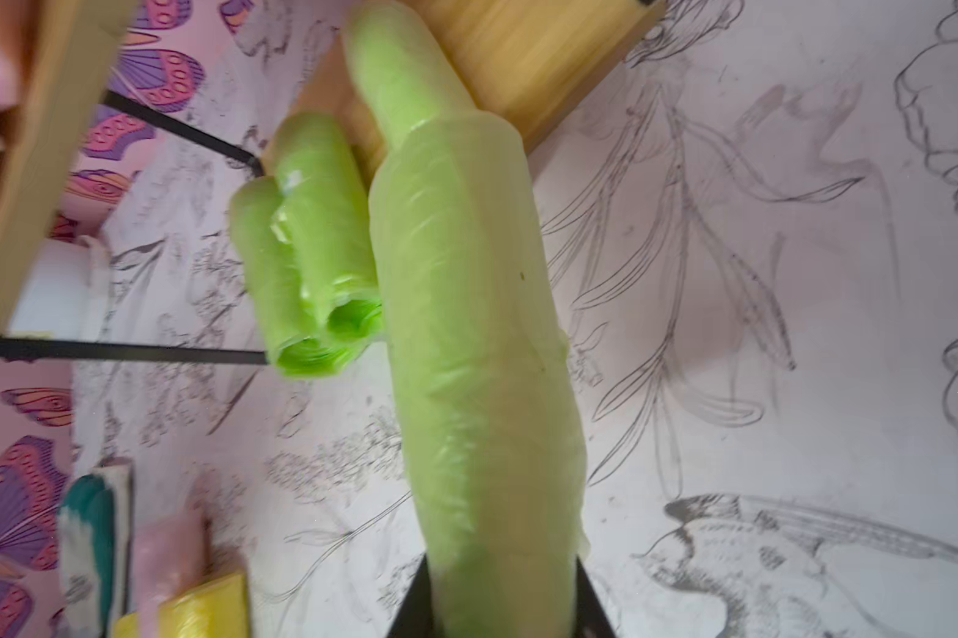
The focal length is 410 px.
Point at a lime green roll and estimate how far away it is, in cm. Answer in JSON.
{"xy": [322, 217], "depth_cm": 23.8}
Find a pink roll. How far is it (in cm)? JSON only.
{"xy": [168, 563], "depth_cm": 34.8}
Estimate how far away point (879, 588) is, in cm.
14.4
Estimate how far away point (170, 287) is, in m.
0.478
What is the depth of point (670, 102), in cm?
19.7
